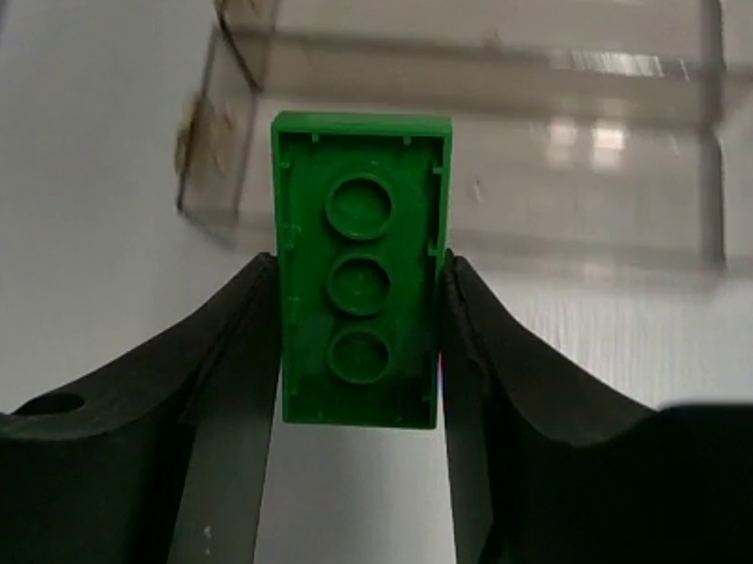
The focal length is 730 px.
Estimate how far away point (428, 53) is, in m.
0.34
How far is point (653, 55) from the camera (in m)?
0.35
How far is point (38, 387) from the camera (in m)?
0.32
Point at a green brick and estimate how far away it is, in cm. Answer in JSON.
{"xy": [359, 176], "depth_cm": 12.8}
